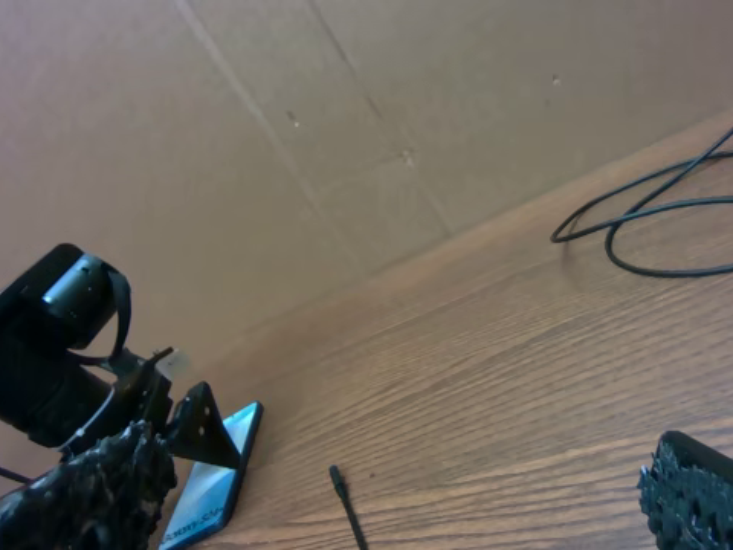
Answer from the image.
1. sideways offset the phone vs gripper
(Unit: cm)
18.8 cm left
2. How far forward, along the gripper's axis, is the phone from the tips of the jaws in cm?
25.3 cm
